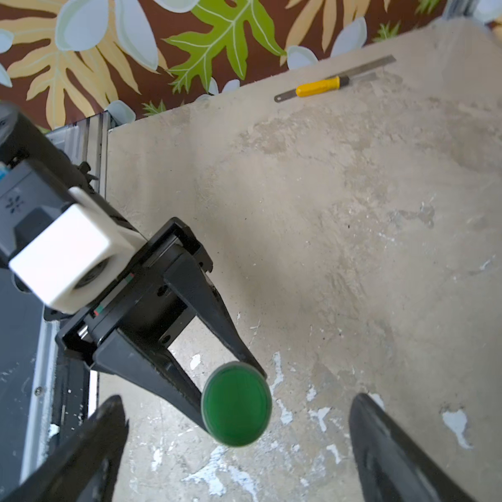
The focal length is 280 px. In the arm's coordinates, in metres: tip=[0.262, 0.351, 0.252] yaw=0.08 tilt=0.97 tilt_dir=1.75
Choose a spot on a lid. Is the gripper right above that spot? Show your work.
Lid: at (236, 410)
Where the gripper would land: (249, 413)
Error right in the image ≈ -0.006 m
Error up in the image ≈ 0.000 m
Image right, in the arm's axes = (cos(yaw), sin(yaw)) = (cos(0.08), sin(0.08)) = (0.997, 0.080)
Image up, in the arm's axes = (-sin(yaw), cos(yaw)) = (-0.080, 0.997)
Move = error right × image right + error up × image up = -0.006 × (0.997, 0.080) + 0.000 × (-0.080, 0.997) = (-0.006, 0.000) m
Target = tip + move = (0.262, 0.351) + (-0.006, 0.000) = (0.256, 0.351) m
Distance to move = √((-0.006)² + 0.000²) = 0.006 m
Lined up (within 0.02 m)? 0.006 < 0.02, so yes
